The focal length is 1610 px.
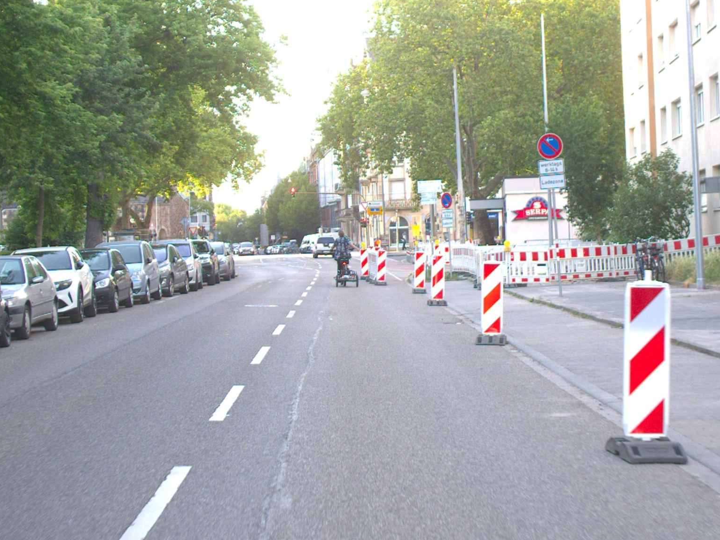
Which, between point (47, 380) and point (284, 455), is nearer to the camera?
point (284, 455)

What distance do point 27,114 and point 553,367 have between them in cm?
2330

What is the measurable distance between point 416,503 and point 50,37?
30.9 metres

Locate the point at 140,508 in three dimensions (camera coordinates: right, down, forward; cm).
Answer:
(-126, 136, 925)

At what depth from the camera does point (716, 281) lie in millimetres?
36348

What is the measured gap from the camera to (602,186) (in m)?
60.1

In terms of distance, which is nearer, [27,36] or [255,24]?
[27,36]

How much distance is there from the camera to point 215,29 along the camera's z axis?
59984 millimetres

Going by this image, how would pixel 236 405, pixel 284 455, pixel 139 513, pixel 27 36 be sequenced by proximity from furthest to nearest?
pixel 27 36, pixel 236 405, pixel 284 455, pixel 139 513

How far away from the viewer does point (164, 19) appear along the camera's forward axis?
196ft

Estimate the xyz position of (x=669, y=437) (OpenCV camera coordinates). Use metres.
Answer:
(2.11, 1.14, 10.98)

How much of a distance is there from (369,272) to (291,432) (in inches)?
1536

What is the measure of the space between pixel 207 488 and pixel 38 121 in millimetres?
34777

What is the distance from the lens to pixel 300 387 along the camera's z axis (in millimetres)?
16757

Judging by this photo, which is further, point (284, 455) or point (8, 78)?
point (8, 78)

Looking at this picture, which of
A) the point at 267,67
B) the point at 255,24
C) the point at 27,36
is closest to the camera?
the point at 27,36

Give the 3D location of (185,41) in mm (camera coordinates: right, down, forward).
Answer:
(-6671, -8684, 61400)

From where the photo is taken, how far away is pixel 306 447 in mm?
11967

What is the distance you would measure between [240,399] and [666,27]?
174ft

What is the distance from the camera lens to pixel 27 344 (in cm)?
2496

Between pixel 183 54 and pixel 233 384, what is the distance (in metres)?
48.3

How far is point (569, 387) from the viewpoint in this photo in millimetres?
16674

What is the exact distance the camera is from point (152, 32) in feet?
193
